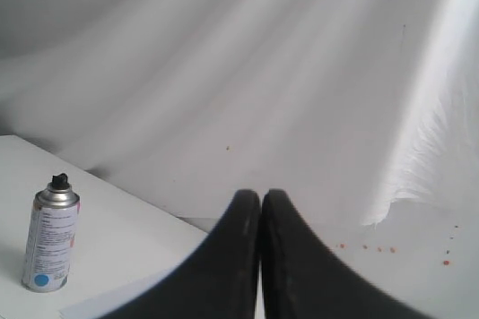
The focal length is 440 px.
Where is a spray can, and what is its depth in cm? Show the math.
Pixel: (49, 238)
Edges: (41, 292), (62, 173)
Apparent size = √((62 - 41)² + (292 - 173)²) = 121 px
Actual size ≈ 17.1 cm
Depth = focal length × actual size / apparent size = 440 × 17.1 / 121 = 62.2 cm
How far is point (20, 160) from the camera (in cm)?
102.4
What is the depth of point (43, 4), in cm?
103.2
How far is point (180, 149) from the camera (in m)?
0.899
